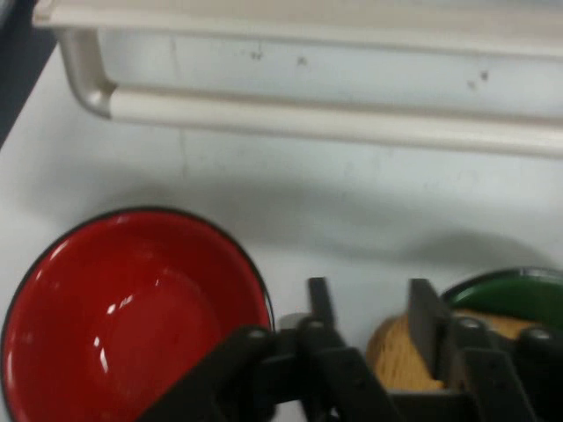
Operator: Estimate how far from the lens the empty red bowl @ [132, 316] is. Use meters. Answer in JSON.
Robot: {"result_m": 0.348}
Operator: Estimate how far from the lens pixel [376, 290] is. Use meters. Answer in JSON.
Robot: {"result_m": 0.354}
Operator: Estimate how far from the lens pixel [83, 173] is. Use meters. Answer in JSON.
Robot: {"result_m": 0.386}
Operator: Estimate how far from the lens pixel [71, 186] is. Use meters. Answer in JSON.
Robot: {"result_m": 0.384}
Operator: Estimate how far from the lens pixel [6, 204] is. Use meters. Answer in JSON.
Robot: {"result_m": 0.383}
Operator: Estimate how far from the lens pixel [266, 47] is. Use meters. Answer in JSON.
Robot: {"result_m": 0.396}
